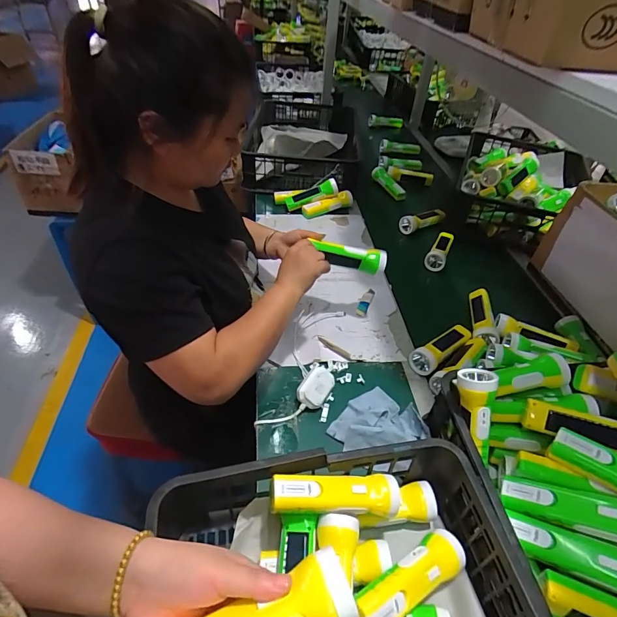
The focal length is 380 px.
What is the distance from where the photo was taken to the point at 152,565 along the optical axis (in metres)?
0.291

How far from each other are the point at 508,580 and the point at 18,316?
277.1 cm

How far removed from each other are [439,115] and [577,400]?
1640 mm

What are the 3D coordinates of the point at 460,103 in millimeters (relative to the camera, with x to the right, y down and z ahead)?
(666, -897, 1661)

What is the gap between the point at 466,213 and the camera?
117.1 centimetres

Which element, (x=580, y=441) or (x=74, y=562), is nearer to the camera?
(x=74, y=562)

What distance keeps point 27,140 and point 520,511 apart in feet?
6.803

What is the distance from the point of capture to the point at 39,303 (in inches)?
83.84

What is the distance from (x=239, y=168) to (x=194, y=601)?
1.395m

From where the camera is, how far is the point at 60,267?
7.244 ft

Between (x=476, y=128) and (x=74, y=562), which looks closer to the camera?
(x=74, y=562)

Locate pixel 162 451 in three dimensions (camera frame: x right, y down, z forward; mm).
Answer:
(-353, 345, 919)

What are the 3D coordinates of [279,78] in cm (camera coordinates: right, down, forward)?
(-16.7, -132.7, 219.1)

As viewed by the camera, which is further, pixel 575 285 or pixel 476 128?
pixel 476 128

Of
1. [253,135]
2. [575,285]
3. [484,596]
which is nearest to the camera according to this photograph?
[484,596]

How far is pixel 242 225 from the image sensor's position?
865 mm

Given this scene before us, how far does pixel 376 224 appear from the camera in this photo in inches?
57.28

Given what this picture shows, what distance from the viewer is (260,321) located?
613 millimetres

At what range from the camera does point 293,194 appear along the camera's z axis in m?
1.295

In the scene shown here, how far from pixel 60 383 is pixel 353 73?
2.372m

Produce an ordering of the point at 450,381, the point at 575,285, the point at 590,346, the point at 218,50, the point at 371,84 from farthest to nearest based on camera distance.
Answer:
1. the point at 371,84
2. the point at 575,285
3. the point at 590,346
4. the point at 450,381
5. the point at 218,50

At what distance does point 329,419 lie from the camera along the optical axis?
0.701m

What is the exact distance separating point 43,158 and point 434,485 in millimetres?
1625
